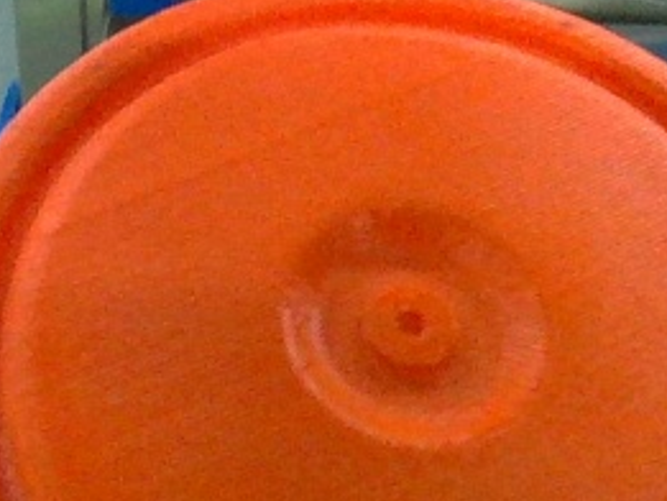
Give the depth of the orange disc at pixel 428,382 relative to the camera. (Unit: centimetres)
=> Seen from the camera, the orange disc at pixel 428,382 lies at a depth of 7.3 centimetres.
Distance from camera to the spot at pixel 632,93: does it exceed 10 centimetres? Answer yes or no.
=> no
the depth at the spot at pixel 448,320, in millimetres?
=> The camera sees the spot at pixel 448,320 at a depth of 73 millimetres.
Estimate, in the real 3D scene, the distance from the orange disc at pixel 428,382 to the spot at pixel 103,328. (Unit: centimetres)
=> The orange disc at pixel 428,382 and the spot at pixel 103,328 are 2.2 centimetres apart.
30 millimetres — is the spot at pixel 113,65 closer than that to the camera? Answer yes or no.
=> no
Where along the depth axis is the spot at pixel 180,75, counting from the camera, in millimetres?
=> The estimated depth of the spot at pixel 180,75 from the camera is 68 millimetres.
